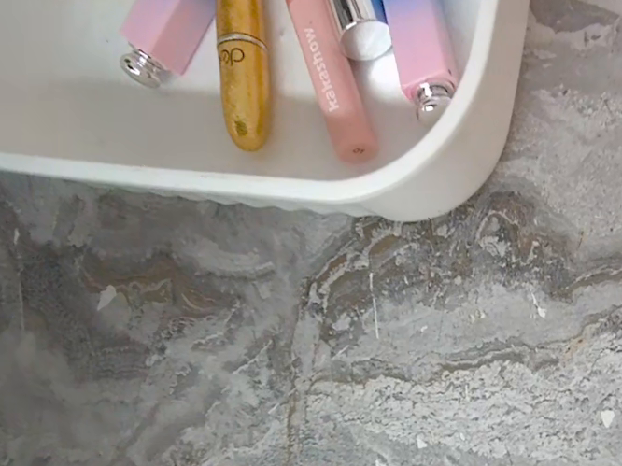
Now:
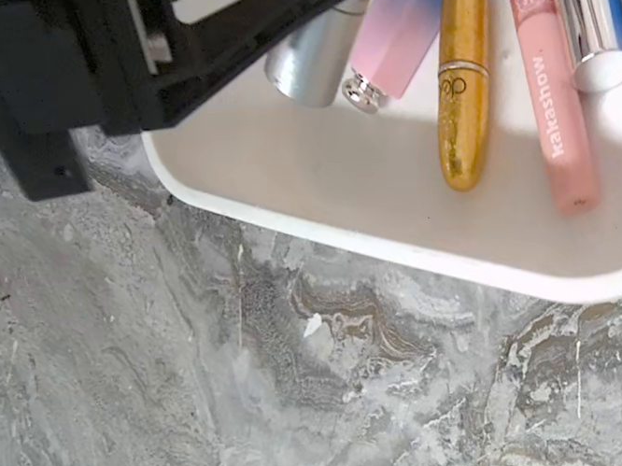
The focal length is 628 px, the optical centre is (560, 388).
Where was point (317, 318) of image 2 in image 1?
[110, 290]
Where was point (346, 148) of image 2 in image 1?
[130, 117]
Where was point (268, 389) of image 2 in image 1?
[60, 369]
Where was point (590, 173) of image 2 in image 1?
[365, 123]
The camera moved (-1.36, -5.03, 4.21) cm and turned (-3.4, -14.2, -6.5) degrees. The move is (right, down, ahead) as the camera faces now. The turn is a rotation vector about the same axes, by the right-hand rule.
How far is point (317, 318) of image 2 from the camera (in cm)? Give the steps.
In image 1: (110, 290)
Lens distortion: small, but non-square pixels can throw off triangulation
Depth: about 29.0 cm
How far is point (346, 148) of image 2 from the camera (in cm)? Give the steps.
In image 1: (130, 117)
Lens distortion: small, but non-square pixels can throw off triangulation
Depth: about 28.0 cm
